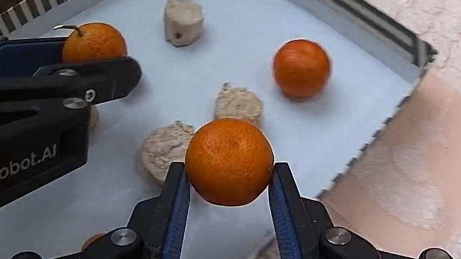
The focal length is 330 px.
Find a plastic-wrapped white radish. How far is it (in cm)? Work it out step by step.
Location: (182, 14)
Endpoints: (164, 21), (202, 21)
Span in pixels = 202 - 164 = 38 px
True span ≈ 2.5 cm
Depth = focal length · true span / span in pixels = 330 · 2.5 / 38 = 21.7 cm
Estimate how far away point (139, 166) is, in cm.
16.8
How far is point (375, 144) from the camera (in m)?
0.175
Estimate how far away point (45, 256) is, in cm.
13.5
